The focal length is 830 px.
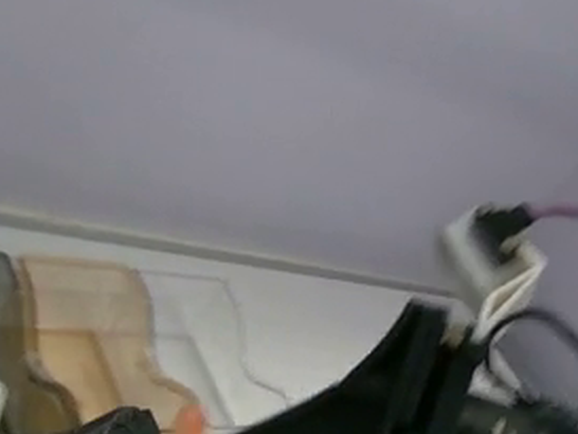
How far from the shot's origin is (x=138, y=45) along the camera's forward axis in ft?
2.32

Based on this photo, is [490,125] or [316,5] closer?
[316,5]

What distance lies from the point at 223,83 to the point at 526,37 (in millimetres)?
307

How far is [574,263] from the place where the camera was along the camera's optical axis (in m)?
0.95

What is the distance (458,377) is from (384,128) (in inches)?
22.26

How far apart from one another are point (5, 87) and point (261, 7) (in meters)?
0.21

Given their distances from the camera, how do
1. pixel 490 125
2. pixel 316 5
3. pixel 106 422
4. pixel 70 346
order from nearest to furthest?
pixel 106 422
pixel 70 346
pixel 316 5
pixel 490 125

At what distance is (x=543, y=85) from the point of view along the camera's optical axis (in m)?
0.88

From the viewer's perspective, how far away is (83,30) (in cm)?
68.5

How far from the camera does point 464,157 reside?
904 mm

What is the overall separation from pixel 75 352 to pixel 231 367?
12.8 centimetres

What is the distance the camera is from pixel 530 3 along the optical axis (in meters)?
0.81

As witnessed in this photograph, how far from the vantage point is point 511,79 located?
856mm

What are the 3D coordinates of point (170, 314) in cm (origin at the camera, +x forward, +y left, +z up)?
(71.0, 9.7, -8.2)

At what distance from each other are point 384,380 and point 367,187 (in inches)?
22.99

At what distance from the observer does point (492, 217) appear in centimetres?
34.7

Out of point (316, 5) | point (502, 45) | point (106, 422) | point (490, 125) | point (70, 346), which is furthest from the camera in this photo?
point (490, 125)

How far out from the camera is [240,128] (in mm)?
786

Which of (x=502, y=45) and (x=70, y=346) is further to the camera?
(x=502, y=45)

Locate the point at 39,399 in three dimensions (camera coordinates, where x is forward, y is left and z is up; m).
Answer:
(0.521, 0.150, -0.111)

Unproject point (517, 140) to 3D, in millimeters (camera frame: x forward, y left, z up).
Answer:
(914, -254, 86)

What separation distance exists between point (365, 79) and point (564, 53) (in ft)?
0.74
